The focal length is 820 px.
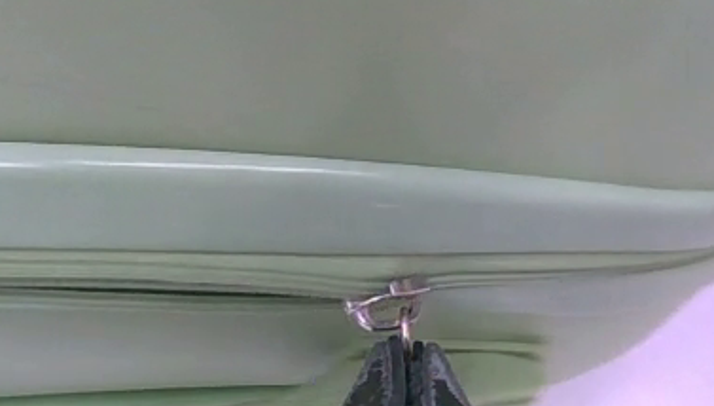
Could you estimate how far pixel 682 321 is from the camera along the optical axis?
28.6 cm

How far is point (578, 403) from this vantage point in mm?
264

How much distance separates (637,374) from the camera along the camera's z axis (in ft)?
0.893

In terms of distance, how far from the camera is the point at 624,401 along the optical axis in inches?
10.48
